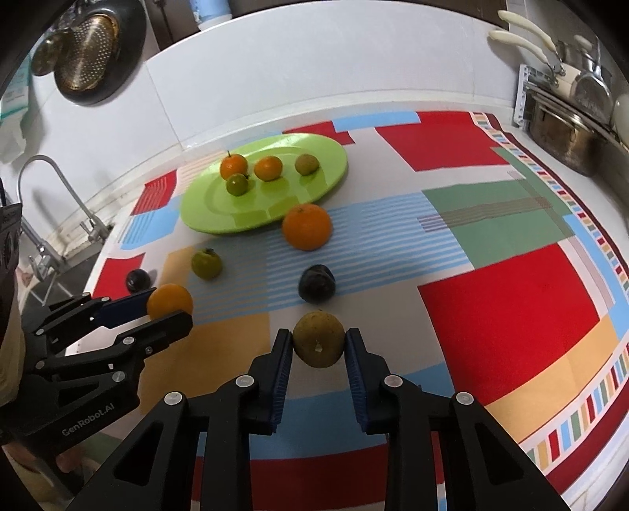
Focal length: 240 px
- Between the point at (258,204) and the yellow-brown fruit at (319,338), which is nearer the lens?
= yellow-brown fruit at (319,338)
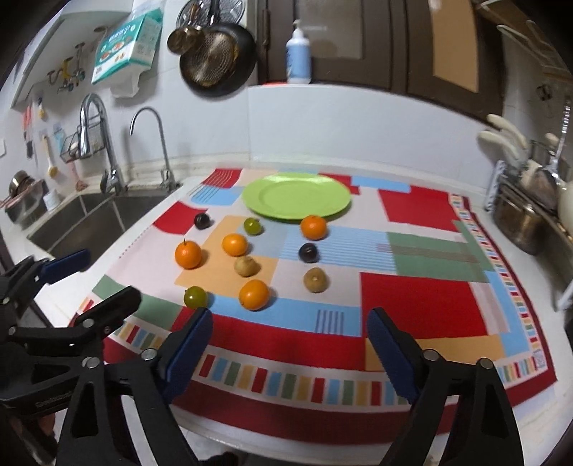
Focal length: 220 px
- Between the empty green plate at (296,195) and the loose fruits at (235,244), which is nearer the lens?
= loose fruits
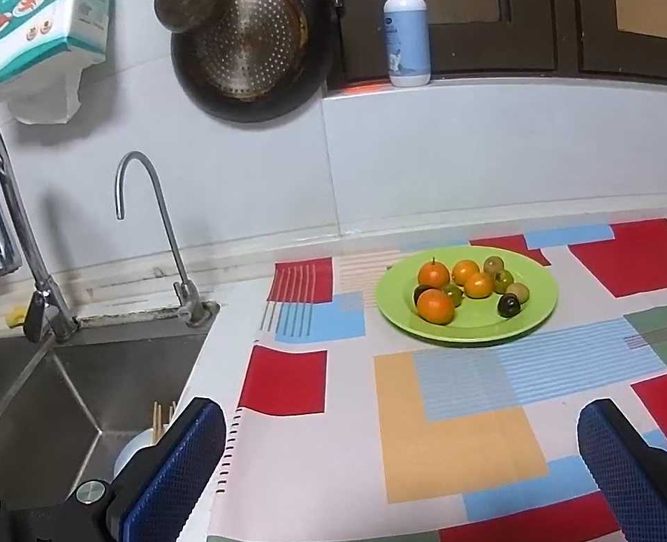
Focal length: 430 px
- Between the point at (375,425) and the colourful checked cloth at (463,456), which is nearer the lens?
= colourful checked cloth at (463,456)
